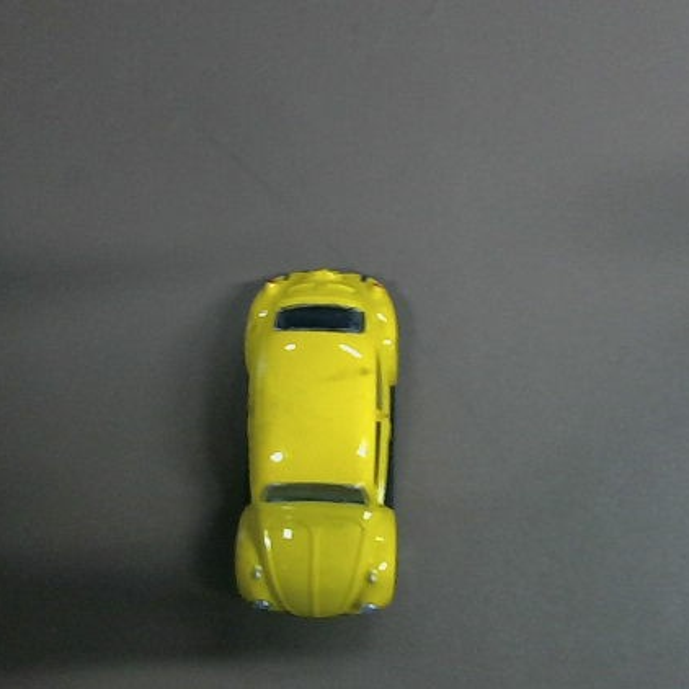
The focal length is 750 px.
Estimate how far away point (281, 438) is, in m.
0.214
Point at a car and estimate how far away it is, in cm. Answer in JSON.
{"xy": [317, 523], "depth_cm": 20.8}
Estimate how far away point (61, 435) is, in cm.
24.2
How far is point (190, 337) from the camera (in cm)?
24.4
